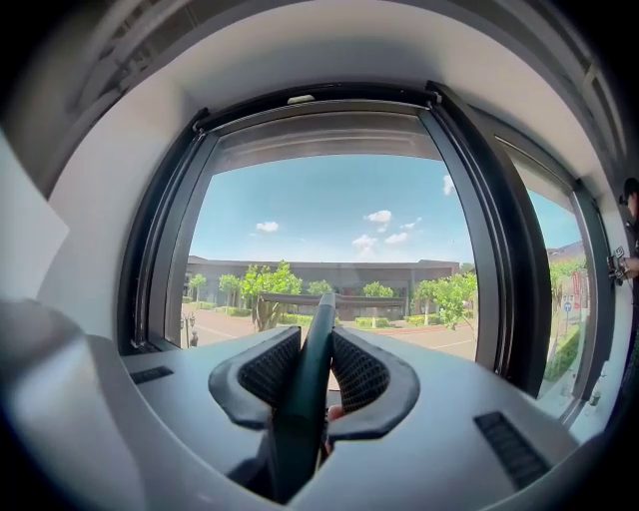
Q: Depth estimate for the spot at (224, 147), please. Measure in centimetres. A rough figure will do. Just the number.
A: 45
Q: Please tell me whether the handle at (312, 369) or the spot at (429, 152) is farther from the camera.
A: spot at (429, 152)
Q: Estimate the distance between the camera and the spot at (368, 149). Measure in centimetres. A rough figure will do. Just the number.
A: 34
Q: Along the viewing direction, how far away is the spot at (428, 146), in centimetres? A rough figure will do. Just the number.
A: 32
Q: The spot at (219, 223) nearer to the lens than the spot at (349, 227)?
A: no
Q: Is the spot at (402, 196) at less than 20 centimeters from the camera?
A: no
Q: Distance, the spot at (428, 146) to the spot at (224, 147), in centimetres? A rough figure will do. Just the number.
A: 69
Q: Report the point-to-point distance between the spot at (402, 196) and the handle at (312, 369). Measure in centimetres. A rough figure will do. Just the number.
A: 35
